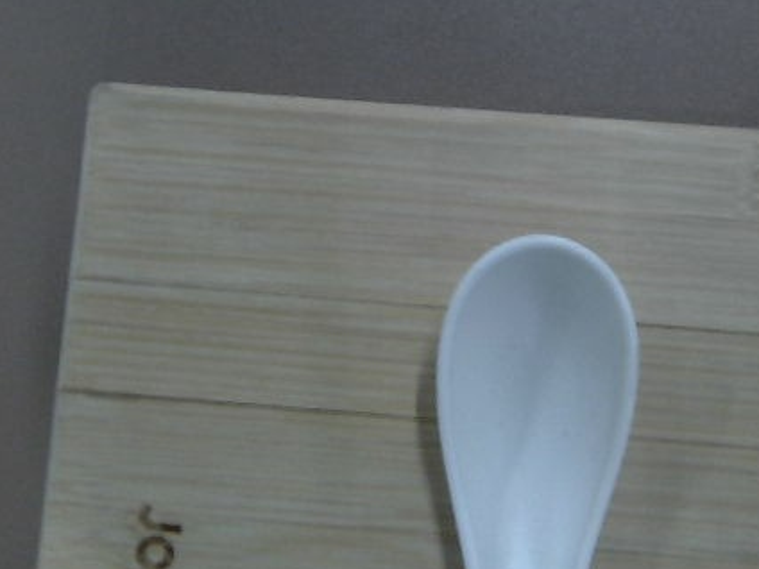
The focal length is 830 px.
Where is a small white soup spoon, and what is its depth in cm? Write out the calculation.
Location: (536, 383)
Edge pixels: (441, 442), (627, 442)
Size in pixels = 627 - 441 = 186 px
Actual size ≈ 3.6 cm
Distance from the camera = focal length · actual size / size in pixels = 830 · 3.6 / 186 = 16.1 cm
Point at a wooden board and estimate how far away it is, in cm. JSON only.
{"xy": [264, 258], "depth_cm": 17.2}
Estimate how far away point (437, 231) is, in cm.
17.2
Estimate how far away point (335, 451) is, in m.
0.169
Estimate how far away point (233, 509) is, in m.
0.168
